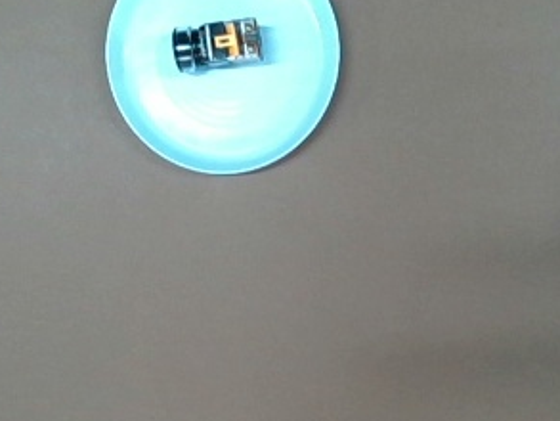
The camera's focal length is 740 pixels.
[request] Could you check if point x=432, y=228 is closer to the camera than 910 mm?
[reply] Yes.
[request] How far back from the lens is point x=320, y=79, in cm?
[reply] 60 cm.
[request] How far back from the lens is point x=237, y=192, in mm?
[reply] 623 mm.
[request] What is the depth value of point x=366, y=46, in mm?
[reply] 611 mm.
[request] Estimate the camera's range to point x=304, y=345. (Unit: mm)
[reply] 627 mm.
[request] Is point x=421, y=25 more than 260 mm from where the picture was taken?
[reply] Yes.
